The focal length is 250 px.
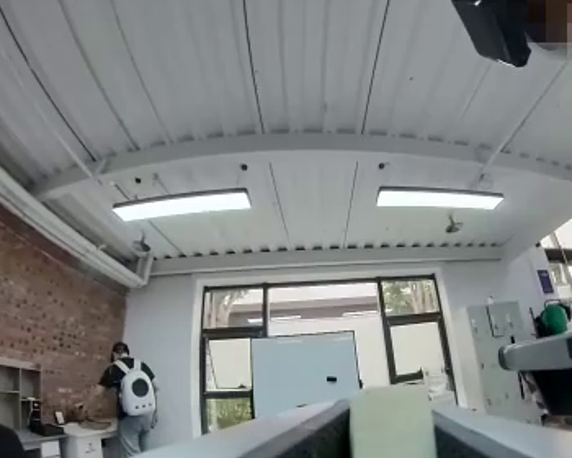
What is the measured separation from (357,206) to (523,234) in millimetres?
2733

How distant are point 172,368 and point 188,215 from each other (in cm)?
199.8

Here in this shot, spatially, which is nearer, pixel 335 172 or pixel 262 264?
pixel 335 172

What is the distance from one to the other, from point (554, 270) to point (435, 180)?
4180mm

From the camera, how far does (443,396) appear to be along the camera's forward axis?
1.995m

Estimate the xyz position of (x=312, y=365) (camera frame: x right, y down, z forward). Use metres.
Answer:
(0.227, 1.483, 2.458)

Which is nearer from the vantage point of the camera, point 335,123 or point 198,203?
point 335,123

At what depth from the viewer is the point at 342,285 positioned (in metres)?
3.590

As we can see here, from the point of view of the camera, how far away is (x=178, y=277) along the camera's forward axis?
372.3 cm

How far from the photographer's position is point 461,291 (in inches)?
117.43

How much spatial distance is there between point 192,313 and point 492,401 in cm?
409.7

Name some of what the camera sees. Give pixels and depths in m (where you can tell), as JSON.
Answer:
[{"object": "desk", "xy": [49, 435]}, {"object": "white backpack", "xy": [133, 390]}, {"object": "ribbed ceiling", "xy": [299, 15]}, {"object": "windows", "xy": [409, 324]}, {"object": "whiteboard", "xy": [303, 373], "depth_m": 2.425}]

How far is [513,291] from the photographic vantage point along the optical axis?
276.9 cm

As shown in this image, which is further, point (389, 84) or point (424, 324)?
point (424, 324)

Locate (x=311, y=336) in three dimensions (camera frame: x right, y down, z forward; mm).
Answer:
(241, 1201, 2638)

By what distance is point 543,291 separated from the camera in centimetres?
261.1

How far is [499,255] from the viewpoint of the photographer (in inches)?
119.98

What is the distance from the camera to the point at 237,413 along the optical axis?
2947mm
